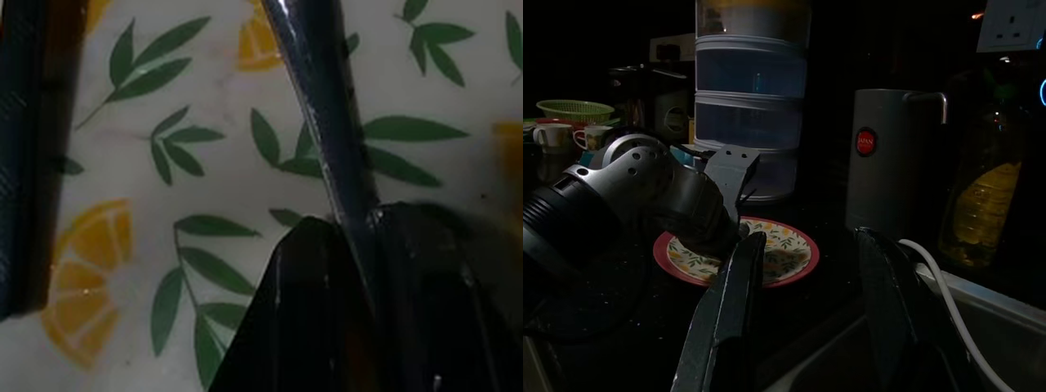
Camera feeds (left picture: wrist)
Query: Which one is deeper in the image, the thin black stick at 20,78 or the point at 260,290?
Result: The thin black stick at 20,78 lies farther out.
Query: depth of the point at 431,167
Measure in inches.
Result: Roughly 4.7 inches from the viewpoint.
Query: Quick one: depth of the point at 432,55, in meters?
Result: Maybe 0.124 meters.
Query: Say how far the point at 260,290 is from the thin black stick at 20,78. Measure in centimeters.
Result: I get 5.6 centimeters.
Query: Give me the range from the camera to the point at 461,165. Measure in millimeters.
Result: Its depth is about 119 millimeters.
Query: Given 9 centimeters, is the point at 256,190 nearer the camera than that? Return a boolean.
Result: false
